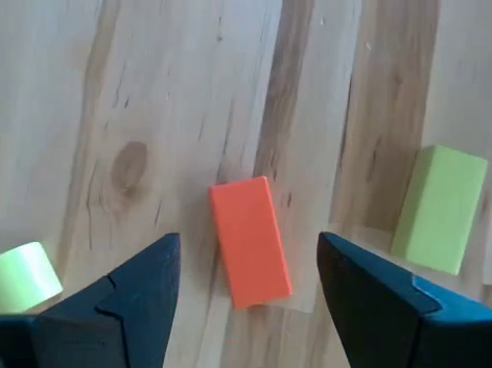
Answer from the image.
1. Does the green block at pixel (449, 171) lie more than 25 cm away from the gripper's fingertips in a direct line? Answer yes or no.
no
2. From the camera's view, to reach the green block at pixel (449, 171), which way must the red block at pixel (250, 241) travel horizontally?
right
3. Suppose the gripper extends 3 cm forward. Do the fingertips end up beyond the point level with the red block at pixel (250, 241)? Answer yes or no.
no
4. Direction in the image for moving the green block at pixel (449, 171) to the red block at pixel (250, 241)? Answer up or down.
down
